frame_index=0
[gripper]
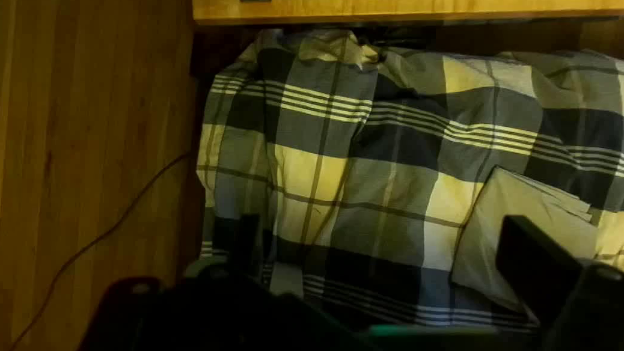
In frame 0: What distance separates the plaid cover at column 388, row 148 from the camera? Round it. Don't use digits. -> Sixty-seven centimetres.
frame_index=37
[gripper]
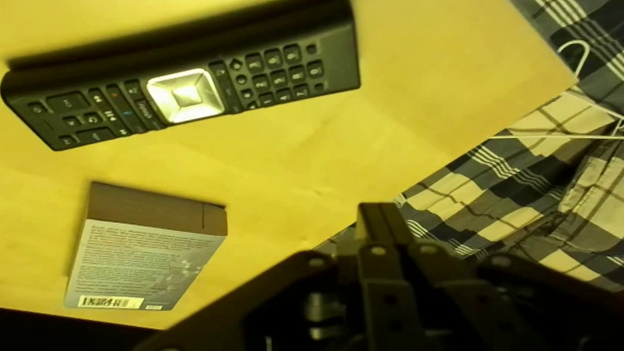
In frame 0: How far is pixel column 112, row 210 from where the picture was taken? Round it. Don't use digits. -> One hundred eighteen centimetres.
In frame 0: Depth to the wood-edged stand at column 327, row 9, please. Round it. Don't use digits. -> Fifty-two centimetres.
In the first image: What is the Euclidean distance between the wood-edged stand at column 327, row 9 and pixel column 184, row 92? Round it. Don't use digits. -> Seventy-three centimetres.
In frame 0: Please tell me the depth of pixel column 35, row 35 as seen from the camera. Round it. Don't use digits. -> One hundred thirteen centimetres.
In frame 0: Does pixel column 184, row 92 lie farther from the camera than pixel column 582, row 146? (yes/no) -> Yes.
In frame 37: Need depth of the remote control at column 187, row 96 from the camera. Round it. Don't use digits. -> Twenty-three centimetres.
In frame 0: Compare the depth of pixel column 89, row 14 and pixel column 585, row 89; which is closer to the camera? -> Pixel column 585, row 89.
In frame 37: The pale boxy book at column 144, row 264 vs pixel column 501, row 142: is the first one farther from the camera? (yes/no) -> No.
